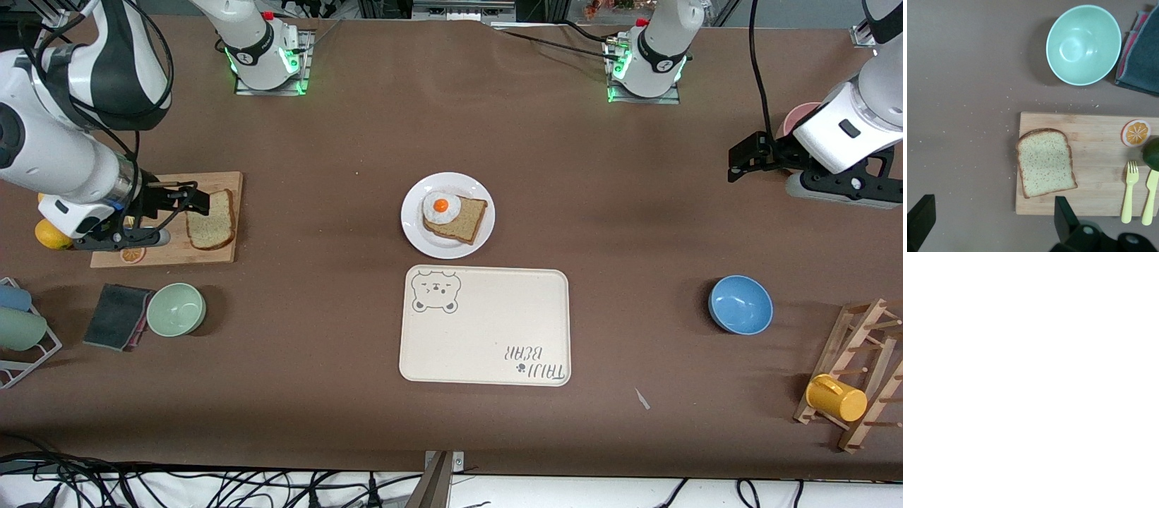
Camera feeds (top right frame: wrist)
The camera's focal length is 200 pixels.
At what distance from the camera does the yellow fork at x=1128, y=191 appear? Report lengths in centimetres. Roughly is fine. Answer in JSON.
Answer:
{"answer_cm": 44}
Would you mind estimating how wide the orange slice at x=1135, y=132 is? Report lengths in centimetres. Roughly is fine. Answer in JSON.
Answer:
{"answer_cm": 6}
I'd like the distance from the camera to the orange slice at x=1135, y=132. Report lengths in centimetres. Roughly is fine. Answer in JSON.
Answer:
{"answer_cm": 40}
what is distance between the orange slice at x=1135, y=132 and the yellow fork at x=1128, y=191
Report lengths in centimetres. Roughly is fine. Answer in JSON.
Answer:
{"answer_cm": 14}
